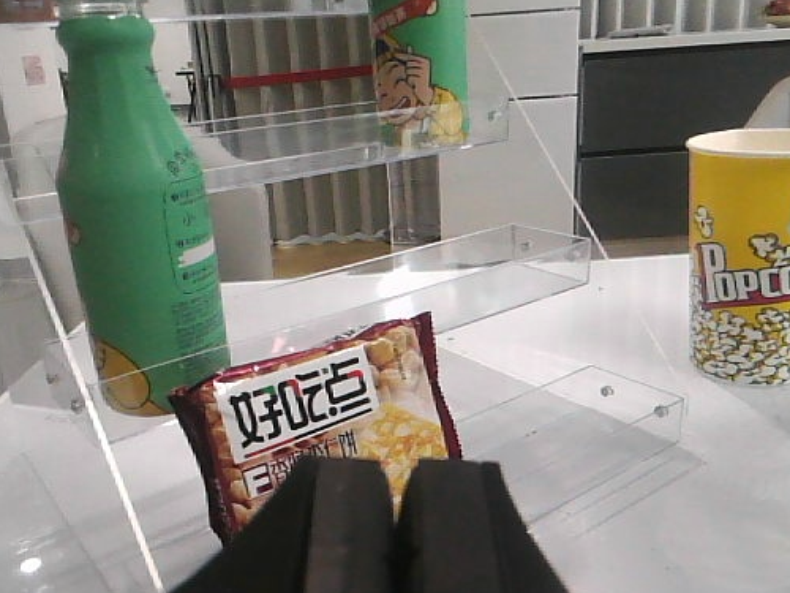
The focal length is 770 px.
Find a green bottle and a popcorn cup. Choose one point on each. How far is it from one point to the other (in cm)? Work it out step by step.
Green bottle: pixel (130, 171), depth ≈ 34.2 cm
Popcorn cup: pixel (757, 282), depth ≈ 55.3 cm
Gap in the image plane ≈ 37.4 cm
Depth gap = 55.3 - 34.2 = 21.1 cm
Distance = sqrt(gap in the image plane^2 + depth gap^2) = sqrt(37.4^2 + 21.1^2) = 42.9 cm
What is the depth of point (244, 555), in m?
0.086
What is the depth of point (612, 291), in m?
0.818
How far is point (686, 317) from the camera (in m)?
0.736
